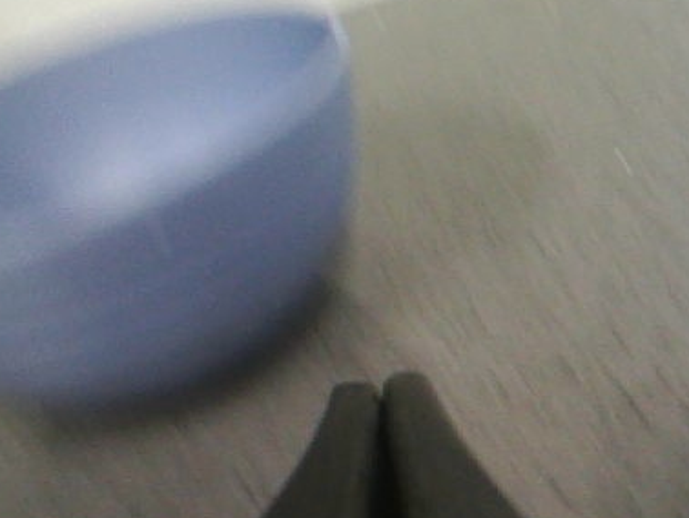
What's the range from the camera to the spot at (578, 404)?
A) 119 millimeters
B) 215 millimeters
Answer: B
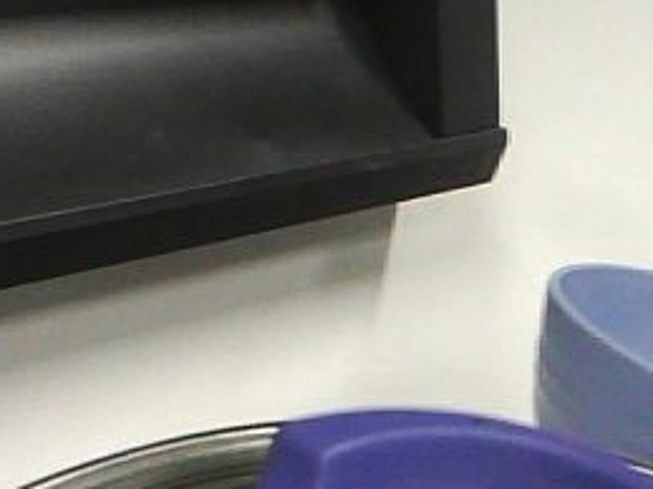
What's the range from the camera to the spot at (124, 61)?
A) 771 millimeters
B) 467 millimeters
Answer: B
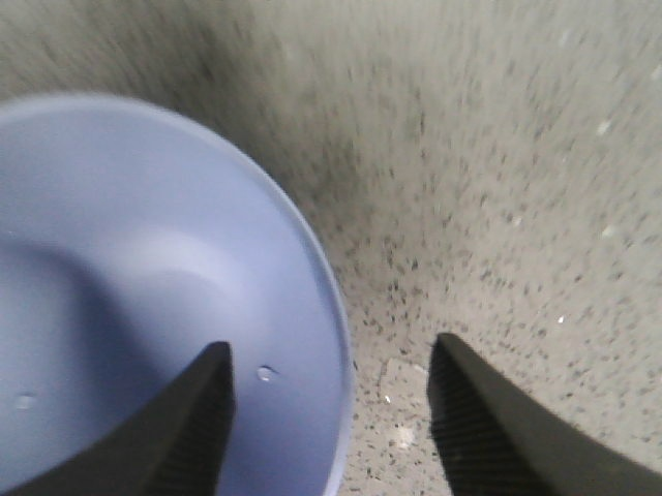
What's the range from the camera to the spot at (32, 168)?
A) 159 millimeters
B) 67 millimeters
C) 44 millimeters
D) 103 millimeters
Answer: A
